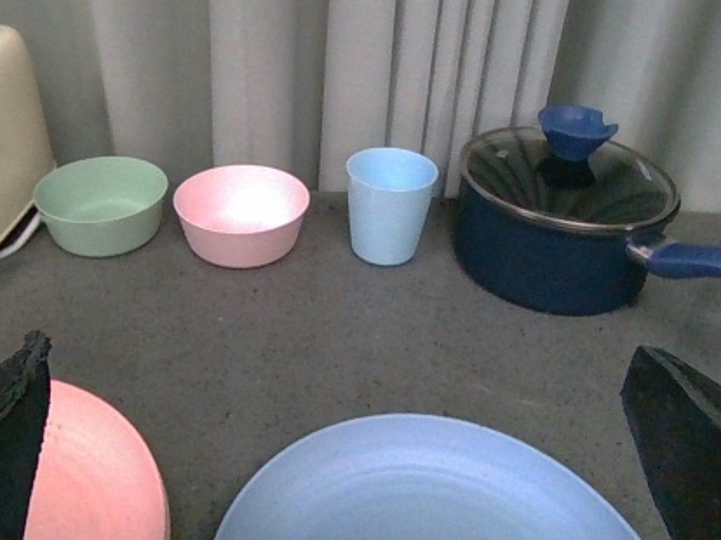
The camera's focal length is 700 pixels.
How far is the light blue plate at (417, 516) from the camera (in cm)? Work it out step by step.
Physical size ≈ 20.8 cm
Edges: (227, 517), (620, 517)
Apparent size = 620 − 227 = 393 px
Depth = focal length × physical size ÷ apparent size = 700 × 20.8 ÷ 393 = 37.0 cm
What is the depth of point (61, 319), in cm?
53.6
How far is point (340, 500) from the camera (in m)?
0.388
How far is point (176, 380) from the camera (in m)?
0.482
